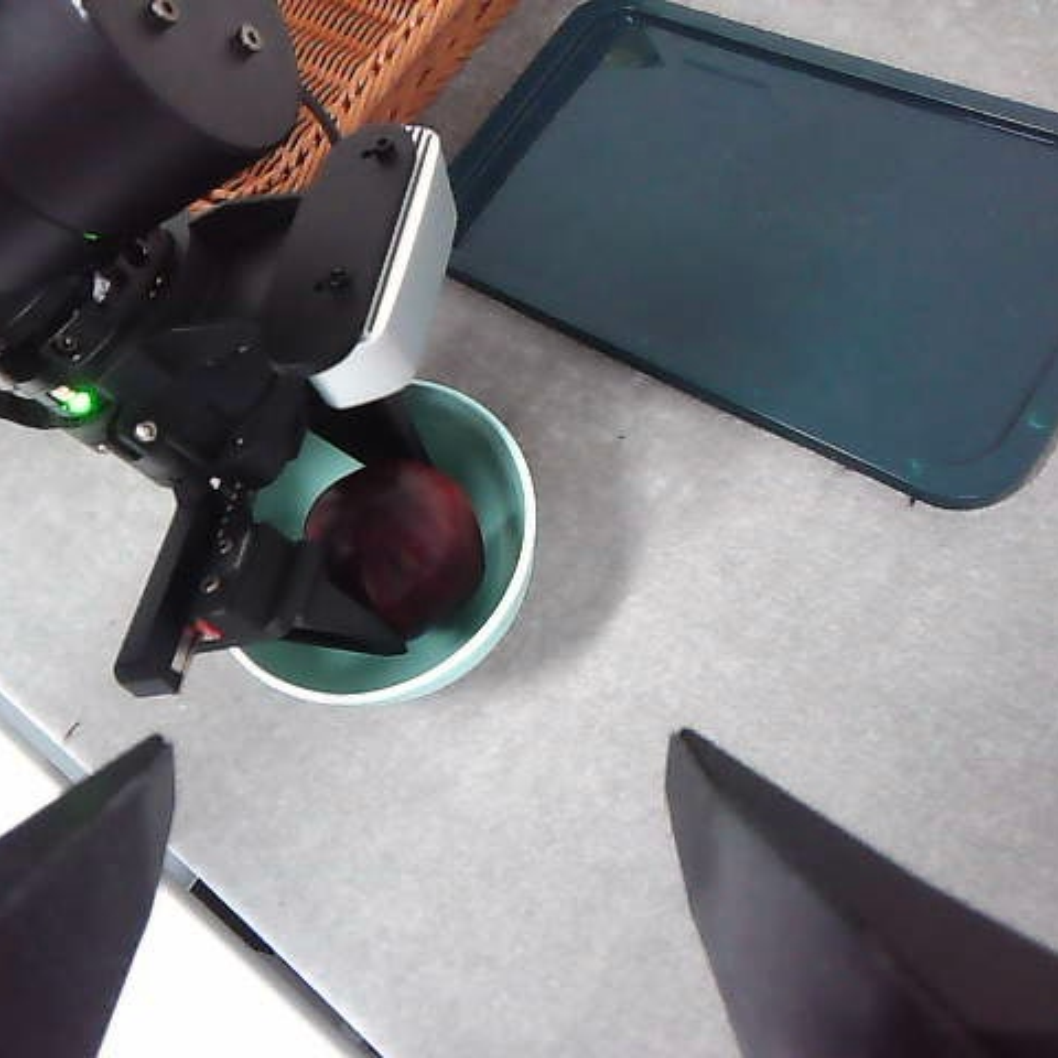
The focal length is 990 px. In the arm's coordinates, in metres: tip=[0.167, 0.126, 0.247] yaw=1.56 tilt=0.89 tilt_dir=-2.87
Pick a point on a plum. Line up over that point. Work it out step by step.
Plum: at (395, 541)
Going straight down, the gripper lands at: (646, 934)
Offset right in the image ≈ -0.058 m
Offset up in the image ≈ 0.109 m
Image right, in the arm's axes = (cos(yaw), sin(yaw)) = (cos(1.56), sin(1.56)) = (0.011, 1.000)
Image up, in the arm's axes = (-sin(yaw), cos(yaw)) = (-1.000, 0.011)
Move = offset right × image right + offset up × image up = -0.058 × (0.011, 1.000) + 0.109 × (-1.000, 0.011) = (-0.110, -0.057) m
New position = tip + move = (0.167, 0.126) + (-0.110, -0.057) = (0.057, 0.069) m
Length of the move = √((-0.110)² + (-0.057)²) = 0.124 m
Already lined up (within 0.02 m)? 0.124 ≥ 0.02, so no
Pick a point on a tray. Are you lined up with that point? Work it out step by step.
Tray: at (796, 241)
Going straight down, the gripper lands at: (646, 934)
Offset right in the image ≈ 0.083 m
Offset up in the image ≈ 0.252 m
Image right, in the arm's axes = (cos(yaw), sin(yaw)) = (cos(1.56), sin(1.56)) = (0.011, 1.000)
Image up, in the arm's axes = (-sin(yaw), cos(yaw)) = (-1.000, 0.011)
Move = offset right × image right + offset up × image up = 0.083 × (0.011, 1.000) + 0.252 × (-1.000, 0.011) = (-0.251, 0.086) m
New position = tip + move = (0.167, 0.126) + (-0.251, 0.086) = (-0.084, 0.212) m
Length of the move = √((-0.251)² + 0.086²) = 0.265 m
Lined up (within 0.02 m)? 0.265 ≥ 0.02, so no
